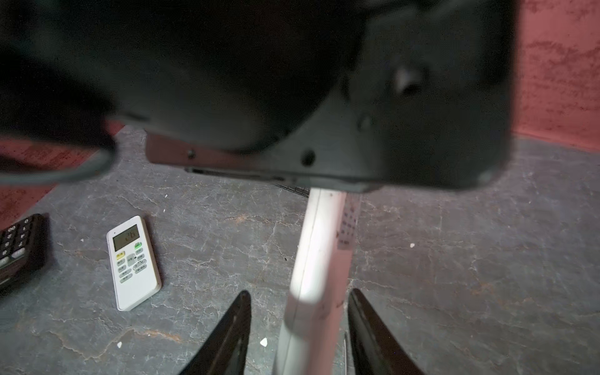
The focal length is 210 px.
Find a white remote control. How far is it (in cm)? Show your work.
Location: (136, 279)
Endpoints: (127, 220), (140, 303)
Size in pixels = √((140 - 127)² + (303 - 220)²) = 84 px
Physical size ≈ 13.2 cm
Distance from the camera = focal length × physical size / size in pixels = 210 × 13.2 / 84 = 33.0 cm
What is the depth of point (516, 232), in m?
0.313
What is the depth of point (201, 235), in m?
0.348
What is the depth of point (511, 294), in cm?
27.3
